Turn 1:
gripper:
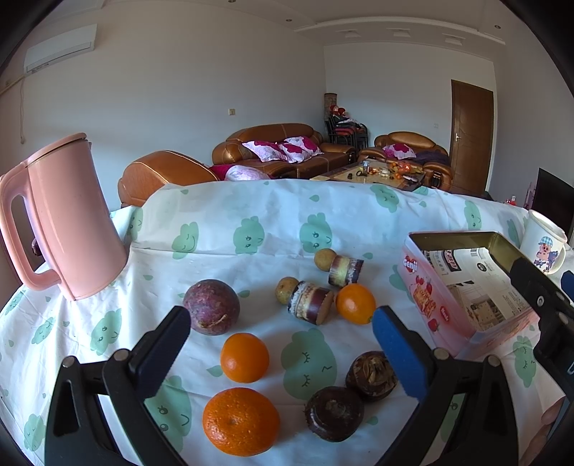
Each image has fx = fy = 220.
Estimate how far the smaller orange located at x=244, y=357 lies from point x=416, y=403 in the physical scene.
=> ~13.4 cm
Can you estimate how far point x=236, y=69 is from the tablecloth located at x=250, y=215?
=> ~298.2 cm
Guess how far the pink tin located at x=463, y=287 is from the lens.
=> ~19.6 cm
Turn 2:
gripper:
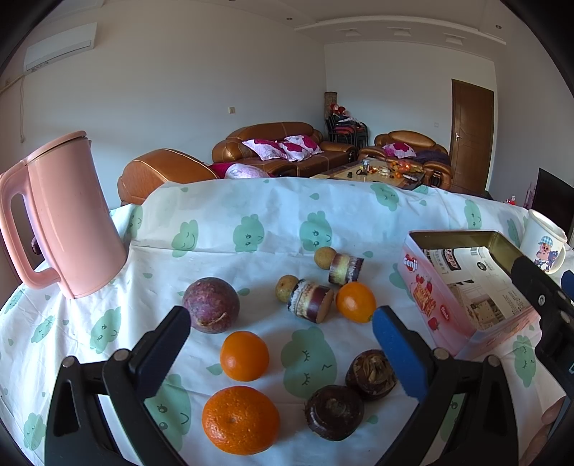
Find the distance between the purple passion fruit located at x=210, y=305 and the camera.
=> ~15.9 cm
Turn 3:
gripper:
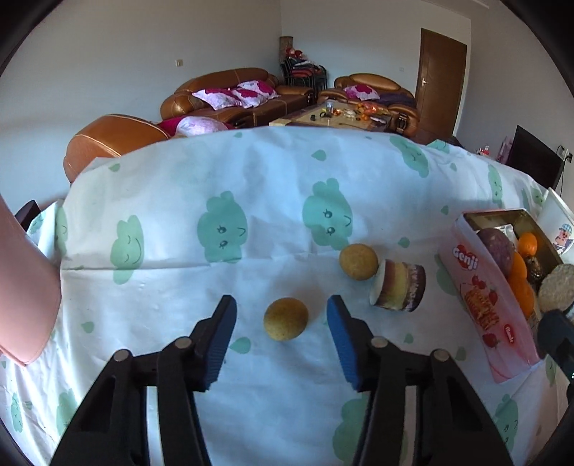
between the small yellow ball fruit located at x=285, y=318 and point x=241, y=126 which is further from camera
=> point x=241, y=126
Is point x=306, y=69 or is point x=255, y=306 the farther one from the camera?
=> point x=306, y=69
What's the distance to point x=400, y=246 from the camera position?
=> ~17.7 cm
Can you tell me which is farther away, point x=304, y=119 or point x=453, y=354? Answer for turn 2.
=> point x=304, y=119
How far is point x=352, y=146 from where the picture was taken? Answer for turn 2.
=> ~322.9 cm
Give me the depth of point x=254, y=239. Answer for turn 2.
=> ~29.7 cm
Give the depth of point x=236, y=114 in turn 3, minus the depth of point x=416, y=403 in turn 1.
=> 158.4 cm
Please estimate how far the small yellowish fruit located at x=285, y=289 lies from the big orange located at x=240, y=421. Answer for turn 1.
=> ~12.7 cm
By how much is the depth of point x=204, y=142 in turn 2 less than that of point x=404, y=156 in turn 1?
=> 49.7 cm
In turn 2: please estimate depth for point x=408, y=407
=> ~10.6 cm
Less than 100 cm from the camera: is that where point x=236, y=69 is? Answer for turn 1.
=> no
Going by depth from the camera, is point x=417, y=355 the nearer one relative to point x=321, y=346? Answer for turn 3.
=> yes
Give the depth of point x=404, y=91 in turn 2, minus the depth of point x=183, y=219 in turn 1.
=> 252.1 cm
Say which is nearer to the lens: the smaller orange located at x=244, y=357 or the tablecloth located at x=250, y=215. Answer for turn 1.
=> the smaller orange
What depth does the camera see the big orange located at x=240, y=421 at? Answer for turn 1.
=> ~9.0 cm
